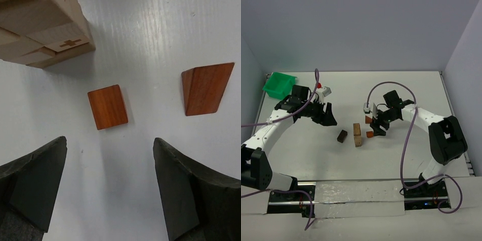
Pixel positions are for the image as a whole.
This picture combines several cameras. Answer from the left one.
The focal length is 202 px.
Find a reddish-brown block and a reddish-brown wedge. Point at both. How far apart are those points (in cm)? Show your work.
Reddish-brown block: pixel (108, 106), depth ≈ 18.2 cm
Reddish-brown wedge: pixel (205, 88), depth ≈ 16.4 cm
Offset across the image ≈ 8.2 cm
Depth offset = 18.2 - 16.4 = 1.8 cm
Total distance = √(offset across the image² + depth offset²) = √(8.2² + 1.8²) = 8.4 cm
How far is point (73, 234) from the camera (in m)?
0.224
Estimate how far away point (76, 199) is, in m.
0.218
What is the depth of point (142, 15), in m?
0.185
